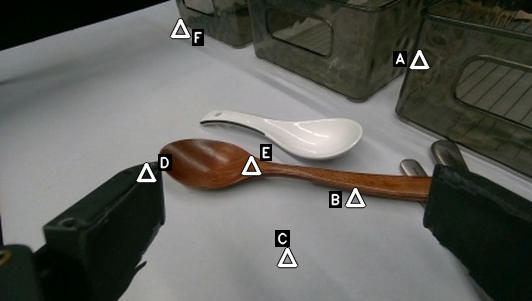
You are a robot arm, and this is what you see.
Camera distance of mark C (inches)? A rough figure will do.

6 inches

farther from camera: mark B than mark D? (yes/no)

yes

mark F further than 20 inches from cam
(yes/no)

no

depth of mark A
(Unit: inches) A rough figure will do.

7 inches

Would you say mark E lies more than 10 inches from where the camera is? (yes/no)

no

